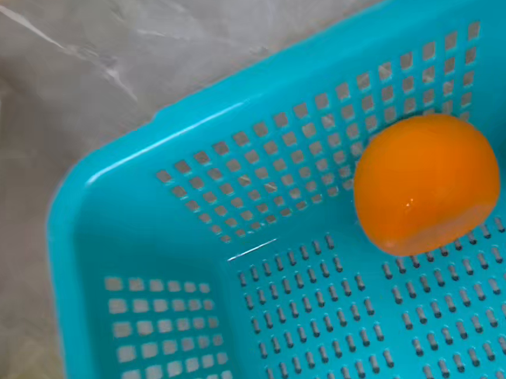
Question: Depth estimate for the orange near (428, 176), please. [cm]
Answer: 18.7 cm

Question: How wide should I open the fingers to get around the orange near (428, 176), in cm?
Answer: 7.2 cm

